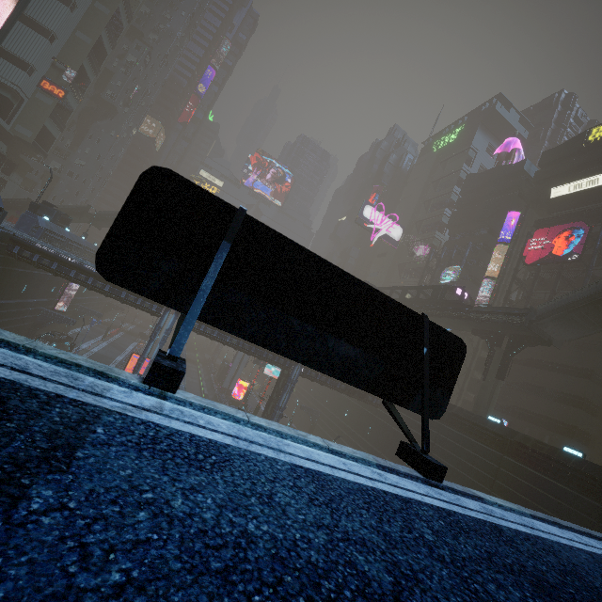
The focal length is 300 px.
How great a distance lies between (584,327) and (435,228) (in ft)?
157

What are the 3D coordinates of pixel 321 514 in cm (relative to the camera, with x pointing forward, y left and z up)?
(240, -16, -170)

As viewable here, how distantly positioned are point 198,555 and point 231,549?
0.21m

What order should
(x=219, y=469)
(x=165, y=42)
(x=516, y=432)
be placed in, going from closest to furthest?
(x=219, y=469), (x=516, y=432), (x=165, y=42)

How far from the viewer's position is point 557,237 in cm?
3662

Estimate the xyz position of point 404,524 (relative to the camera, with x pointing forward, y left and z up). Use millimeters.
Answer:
(2896, -1000, -2150)

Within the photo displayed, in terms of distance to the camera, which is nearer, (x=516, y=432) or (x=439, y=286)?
(x=516, y=432)

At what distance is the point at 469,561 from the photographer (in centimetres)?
274

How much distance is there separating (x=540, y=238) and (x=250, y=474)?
159 feet

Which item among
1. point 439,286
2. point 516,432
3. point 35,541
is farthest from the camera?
point 439,286

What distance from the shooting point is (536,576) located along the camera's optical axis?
3.08 metres

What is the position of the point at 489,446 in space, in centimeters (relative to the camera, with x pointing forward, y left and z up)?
(2480, -1554, -1197)

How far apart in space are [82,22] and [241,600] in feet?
242

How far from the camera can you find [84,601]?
3.55ft

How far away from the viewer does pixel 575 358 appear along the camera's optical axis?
3114cm

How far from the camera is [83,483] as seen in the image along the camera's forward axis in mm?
1621

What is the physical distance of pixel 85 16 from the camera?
4806 centimetres

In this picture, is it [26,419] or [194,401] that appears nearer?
[26,419]

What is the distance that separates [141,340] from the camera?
65500 millimetres

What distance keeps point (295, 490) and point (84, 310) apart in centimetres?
5454

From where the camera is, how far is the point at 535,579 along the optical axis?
2.98 metres

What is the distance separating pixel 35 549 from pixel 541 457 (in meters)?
29.3

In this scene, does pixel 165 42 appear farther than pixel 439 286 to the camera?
Yes
